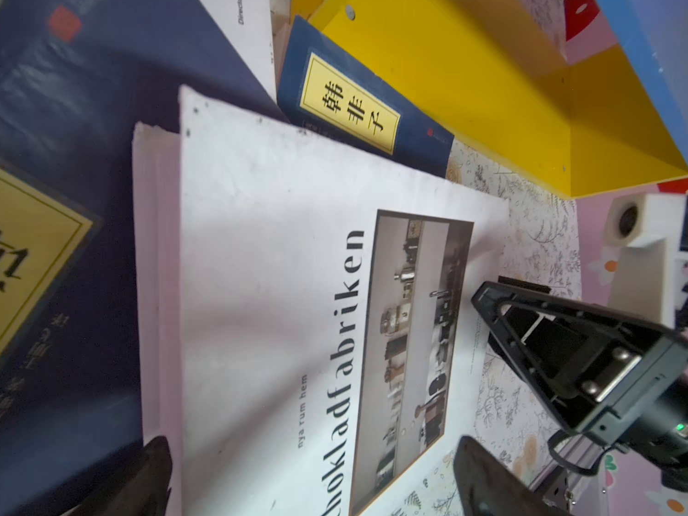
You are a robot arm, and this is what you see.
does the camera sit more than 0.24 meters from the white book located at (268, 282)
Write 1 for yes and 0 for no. 0
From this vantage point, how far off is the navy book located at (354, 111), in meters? That's 0.221 meters.
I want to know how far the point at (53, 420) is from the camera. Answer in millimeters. It's roughly 96 millimeters from the lens.
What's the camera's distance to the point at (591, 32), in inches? It's 24.1 inches away.
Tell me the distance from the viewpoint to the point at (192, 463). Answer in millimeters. Approximately 86 millimeters.
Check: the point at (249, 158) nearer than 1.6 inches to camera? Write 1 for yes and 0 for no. 0
